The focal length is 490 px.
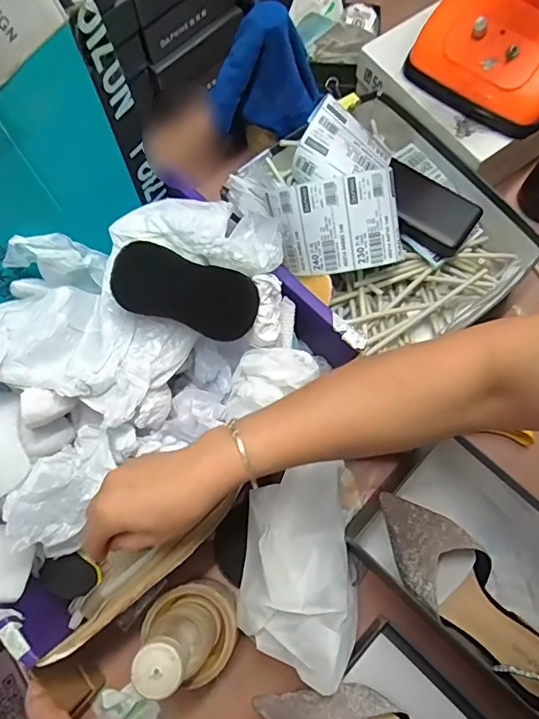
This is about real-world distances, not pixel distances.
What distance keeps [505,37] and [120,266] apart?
492 millimetres

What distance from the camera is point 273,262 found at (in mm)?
447

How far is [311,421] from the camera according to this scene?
0.346 metres

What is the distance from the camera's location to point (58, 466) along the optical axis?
1.388 feet

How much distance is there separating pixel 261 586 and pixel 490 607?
0.221 m

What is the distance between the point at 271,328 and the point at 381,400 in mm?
151

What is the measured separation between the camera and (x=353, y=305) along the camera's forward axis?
0.613 metres

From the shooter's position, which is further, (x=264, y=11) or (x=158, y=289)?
(x=264, y=11)

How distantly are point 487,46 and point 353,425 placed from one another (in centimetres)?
48.6

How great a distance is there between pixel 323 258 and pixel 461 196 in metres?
0.195

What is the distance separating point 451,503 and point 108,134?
50.4cm

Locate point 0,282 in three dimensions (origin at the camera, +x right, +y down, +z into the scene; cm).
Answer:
(-24.6, -6.9, 45.3)

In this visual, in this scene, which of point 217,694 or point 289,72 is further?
point 289,72

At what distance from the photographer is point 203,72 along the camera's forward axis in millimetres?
720

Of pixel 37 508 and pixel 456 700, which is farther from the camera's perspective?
pixel 456 700

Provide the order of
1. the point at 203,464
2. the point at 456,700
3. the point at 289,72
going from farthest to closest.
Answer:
the point at 289,72 → the point at 456,700 → the point at 203,464

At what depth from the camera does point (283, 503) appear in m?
0.484

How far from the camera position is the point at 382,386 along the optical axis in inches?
13.39

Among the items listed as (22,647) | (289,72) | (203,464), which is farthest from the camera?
(289,72)

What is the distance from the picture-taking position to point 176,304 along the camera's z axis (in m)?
0.428

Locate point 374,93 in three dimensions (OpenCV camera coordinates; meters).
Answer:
(0.135, -0.339, 0.639)

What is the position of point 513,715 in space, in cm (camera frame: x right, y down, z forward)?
(24.8, 36.2, 48.2)

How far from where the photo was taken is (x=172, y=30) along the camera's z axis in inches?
25.35
